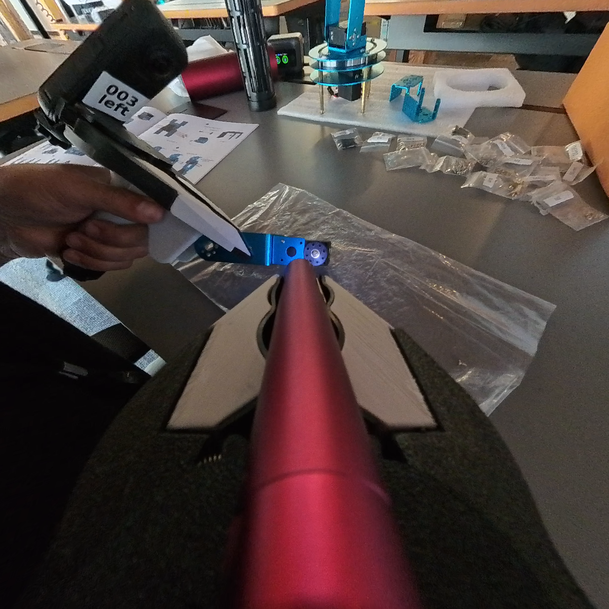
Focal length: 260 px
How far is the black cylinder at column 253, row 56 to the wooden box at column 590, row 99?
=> 48.5 centimetres
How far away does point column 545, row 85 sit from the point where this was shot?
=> 43.0 centimetres
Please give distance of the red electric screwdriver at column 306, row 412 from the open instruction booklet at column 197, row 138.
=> 53.6 centimetres
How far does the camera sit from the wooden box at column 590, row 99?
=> 32.3 centimetres
